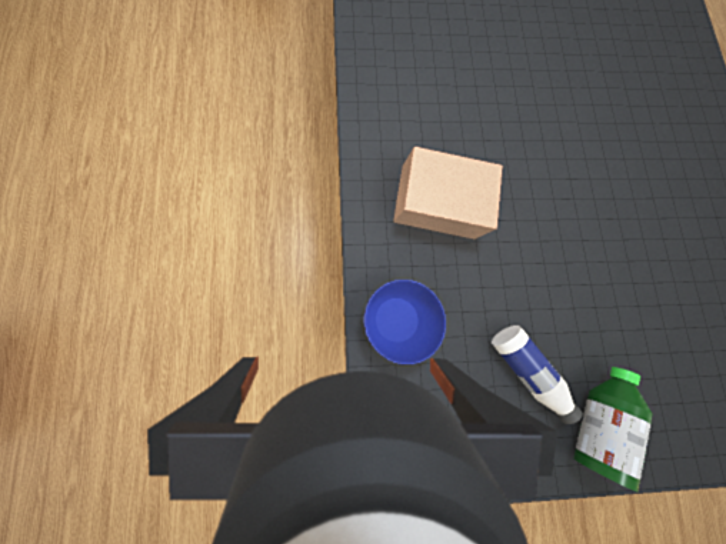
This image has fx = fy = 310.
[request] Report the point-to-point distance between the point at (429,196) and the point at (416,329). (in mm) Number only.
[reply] 198
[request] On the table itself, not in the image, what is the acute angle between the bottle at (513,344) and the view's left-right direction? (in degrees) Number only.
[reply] 52
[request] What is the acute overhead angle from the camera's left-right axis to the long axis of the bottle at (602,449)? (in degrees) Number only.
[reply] 67
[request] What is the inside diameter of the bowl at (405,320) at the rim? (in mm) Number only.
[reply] 110
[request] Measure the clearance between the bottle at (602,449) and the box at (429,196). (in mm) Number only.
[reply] 261
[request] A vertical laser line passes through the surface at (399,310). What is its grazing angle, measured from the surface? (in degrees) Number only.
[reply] 90
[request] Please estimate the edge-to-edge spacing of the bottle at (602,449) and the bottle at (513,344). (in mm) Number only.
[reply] 13
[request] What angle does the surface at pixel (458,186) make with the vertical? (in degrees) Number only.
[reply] 90
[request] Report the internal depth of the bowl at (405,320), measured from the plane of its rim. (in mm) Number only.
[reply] 47
